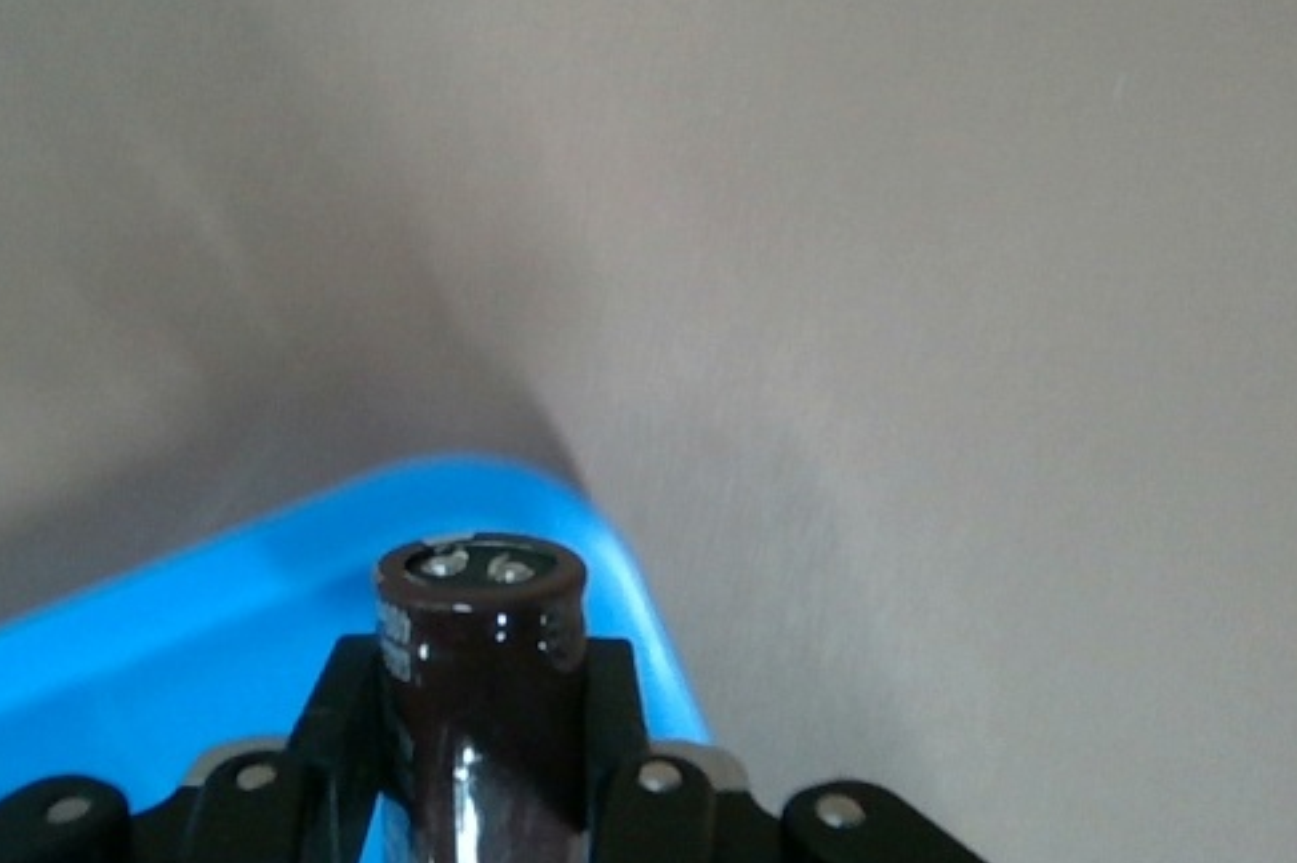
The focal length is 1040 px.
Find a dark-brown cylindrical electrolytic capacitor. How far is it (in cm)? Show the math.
Location: (480, 621)
Edges: (395, 752), (581, 752)
Size in pixels = 581 - 395 = 186 px
Physical size ≈ 2.4 cm
Depth = focal length × physical size / size in pixels = 1040 × 2.4 / 186 = 13.4 cm
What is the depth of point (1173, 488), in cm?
22.4
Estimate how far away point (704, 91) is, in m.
0.200
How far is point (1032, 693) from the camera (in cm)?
23.1
